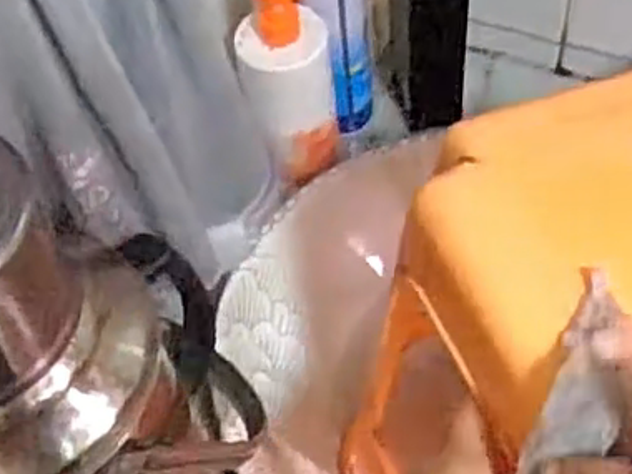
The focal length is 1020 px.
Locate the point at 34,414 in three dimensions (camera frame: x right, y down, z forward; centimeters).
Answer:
(-12.5, 7.9, 45.2)

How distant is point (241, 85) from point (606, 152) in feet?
1.117

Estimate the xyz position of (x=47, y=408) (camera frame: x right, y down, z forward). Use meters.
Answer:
(-0.120, 0.076, 0.453)

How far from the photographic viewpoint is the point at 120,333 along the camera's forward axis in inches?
19.56

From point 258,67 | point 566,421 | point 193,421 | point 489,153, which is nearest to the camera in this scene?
point 566,421

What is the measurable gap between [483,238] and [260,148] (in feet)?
1.124

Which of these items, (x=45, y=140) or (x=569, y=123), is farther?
(x=569, y=123)

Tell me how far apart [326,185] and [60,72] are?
0.408 m

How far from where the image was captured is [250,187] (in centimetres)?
79.4

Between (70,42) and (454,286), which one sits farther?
(454,286)

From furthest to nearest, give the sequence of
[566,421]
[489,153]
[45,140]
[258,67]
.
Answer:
1. [258,67]
2. [489,153]
3. [45,140]
4. [566,421]

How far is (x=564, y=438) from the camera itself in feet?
1.291

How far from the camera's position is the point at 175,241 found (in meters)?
0.555

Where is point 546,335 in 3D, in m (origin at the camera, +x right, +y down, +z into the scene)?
(0.099, 0.042, 0.437)

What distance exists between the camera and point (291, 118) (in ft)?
2.617

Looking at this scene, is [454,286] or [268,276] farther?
[268,276]

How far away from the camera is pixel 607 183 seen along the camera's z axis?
0.504m

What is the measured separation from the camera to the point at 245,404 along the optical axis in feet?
2.100

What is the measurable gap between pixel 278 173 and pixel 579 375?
0.439m

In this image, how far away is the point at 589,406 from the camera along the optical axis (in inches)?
15.63

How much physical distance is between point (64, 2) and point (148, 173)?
111 millimetres

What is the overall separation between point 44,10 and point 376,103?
0.541m

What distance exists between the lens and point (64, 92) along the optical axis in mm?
447
